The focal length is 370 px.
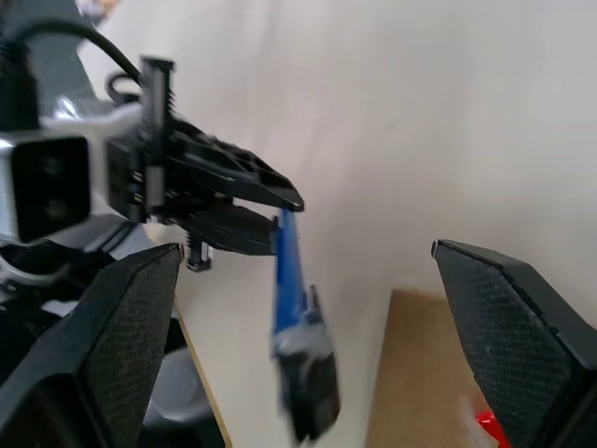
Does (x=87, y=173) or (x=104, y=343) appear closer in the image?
(x=104, y=343)

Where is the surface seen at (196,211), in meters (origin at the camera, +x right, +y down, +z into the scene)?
(-0.047, -0.006, 0.176)

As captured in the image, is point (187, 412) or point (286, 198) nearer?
point (286, 198)

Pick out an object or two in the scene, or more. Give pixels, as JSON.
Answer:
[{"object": "cutter", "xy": [298, 317]}]

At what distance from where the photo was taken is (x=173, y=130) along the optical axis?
168 mm

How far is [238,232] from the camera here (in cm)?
16.1

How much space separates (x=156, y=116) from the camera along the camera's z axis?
0.516 feet

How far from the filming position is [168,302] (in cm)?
9.0

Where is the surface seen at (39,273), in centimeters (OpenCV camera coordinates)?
(-22.4, 4.4, 32.0)

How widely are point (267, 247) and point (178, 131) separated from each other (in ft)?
0.23

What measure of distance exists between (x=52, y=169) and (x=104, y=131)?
0.110 ft

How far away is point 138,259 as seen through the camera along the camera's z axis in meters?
0.08

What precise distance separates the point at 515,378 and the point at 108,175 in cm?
17.1

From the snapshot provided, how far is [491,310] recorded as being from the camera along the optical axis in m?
0.07

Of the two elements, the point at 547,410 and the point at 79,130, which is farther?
the point at 79,130

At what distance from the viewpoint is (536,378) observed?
63 millimetres

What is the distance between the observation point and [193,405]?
1.374 ft

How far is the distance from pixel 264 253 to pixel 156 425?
0.38 m
